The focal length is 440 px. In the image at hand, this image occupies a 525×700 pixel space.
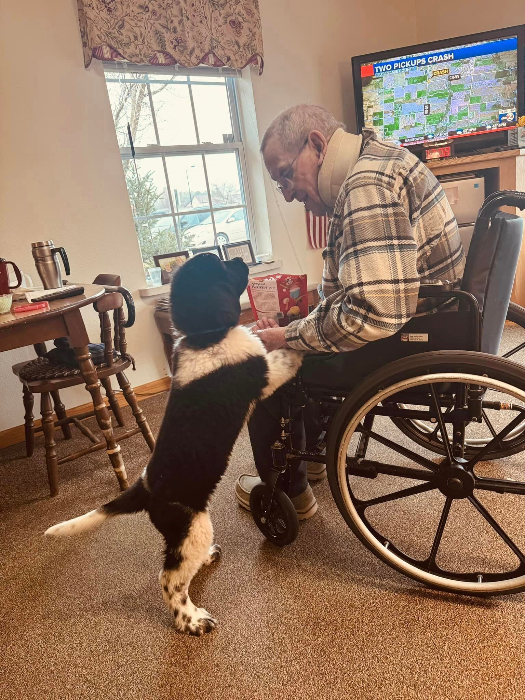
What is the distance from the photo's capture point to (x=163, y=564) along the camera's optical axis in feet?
3.54

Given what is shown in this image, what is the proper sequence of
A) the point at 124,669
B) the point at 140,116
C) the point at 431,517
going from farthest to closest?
1. the point at 140,116
2. the point at 431,517
3. the point at 124,669

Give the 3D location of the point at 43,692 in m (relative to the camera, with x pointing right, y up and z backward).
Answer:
(-0.53, -0.83, -1.05)

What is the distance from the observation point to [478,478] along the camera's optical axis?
104 centimetres

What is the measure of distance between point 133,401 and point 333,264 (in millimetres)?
1227

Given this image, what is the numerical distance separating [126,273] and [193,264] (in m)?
1.68

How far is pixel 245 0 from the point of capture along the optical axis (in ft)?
8.95

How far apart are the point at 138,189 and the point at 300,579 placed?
95.8 inches

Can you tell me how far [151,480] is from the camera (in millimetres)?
1081

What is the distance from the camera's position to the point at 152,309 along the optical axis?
275cm

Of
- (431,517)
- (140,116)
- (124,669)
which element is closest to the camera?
(124,669)

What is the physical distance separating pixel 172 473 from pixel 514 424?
2.65 feet

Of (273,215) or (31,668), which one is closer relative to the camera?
(31,668)

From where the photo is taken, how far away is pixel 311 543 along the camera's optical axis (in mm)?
1380

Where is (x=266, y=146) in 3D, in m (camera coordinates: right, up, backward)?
(0.01, 0.60, -1.28)

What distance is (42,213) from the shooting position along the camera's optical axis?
2334 mm

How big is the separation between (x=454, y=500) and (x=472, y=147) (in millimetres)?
2668

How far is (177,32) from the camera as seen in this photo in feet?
8.21

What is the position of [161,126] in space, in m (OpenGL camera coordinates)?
(-0.65, 1.43, -2.80)

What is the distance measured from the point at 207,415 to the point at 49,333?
82 centimetres

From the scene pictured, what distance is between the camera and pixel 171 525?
1.05m

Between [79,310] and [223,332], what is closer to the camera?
[223,332]

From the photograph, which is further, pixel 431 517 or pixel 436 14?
pixel 436 14
